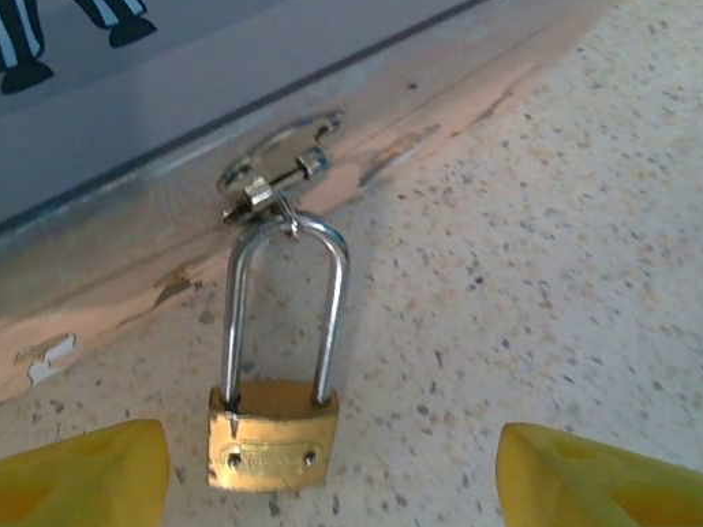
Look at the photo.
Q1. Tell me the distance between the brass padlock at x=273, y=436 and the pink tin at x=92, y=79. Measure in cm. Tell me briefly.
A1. Looks like 8 centimetres.

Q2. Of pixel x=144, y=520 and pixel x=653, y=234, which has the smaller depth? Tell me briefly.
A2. Pixel x=144, y=520 is nearer.

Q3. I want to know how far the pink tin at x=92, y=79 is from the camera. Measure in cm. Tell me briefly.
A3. Approximately 7 centimetres.

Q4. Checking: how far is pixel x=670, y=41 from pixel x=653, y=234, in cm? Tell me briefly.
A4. About 8 centimetres, straight-line.

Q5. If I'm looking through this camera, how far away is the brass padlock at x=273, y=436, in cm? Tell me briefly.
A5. Approximately 12 centimetres.

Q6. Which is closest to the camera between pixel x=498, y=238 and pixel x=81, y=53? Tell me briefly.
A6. Pixel x=81, y=53 sits closer.

